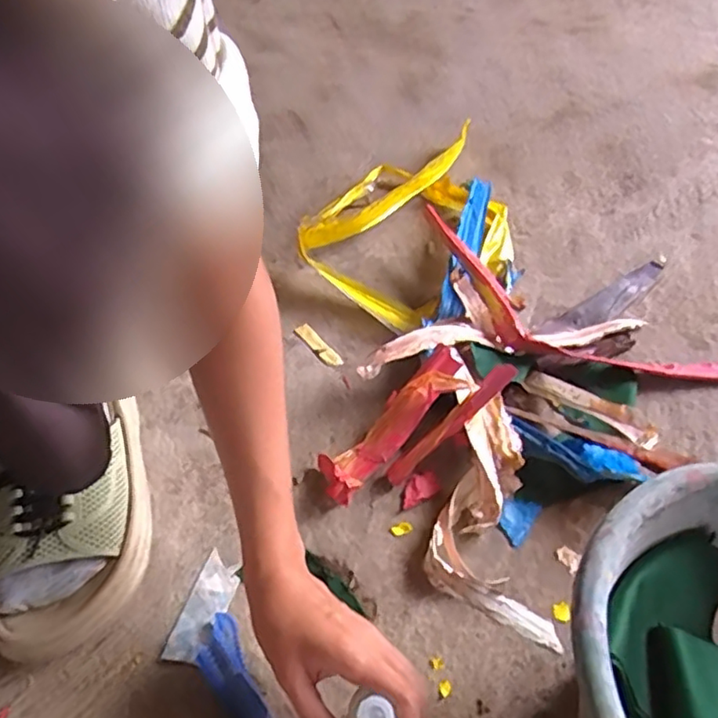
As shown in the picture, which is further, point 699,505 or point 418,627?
point 418,627

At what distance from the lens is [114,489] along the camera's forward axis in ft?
1.51

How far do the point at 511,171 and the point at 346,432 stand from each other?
1.547ft

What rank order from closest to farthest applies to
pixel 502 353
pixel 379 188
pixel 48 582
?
pixel 48 582 → pixel 502 353 → pixel 379 188

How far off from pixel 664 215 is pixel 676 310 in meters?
0.17

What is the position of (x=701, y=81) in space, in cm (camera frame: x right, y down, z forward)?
(55.8, -45.3, 100.7)

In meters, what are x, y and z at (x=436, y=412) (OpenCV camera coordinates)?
(0.072, 0.050, 0.572)

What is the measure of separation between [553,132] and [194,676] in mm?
813

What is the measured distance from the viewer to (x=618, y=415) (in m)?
0.53

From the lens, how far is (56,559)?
0.42 metres

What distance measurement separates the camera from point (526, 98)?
0.95 metres

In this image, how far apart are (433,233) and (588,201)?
221 millimetres

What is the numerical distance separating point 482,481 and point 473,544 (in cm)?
5.1

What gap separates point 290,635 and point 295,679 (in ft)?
0.08

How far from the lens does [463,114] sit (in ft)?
3.05

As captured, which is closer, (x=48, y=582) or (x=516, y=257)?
(x=48, y=582)

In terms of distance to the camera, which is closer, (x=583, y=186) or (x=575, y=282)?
(x=575, y=282)

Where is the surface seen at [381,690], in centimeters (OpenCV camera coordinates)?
(1.2, 18.0, 33.6)

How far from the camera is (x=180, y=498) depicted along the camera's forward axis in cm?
50.7

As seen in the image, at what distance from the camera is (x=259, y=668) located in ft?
1.40

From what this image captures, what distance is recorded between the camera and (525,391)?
0.58 m

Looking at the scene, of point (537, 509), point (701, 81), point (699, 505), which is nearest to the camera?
point (699, 505)

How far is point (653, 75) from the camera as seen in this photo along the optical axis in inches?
39.91
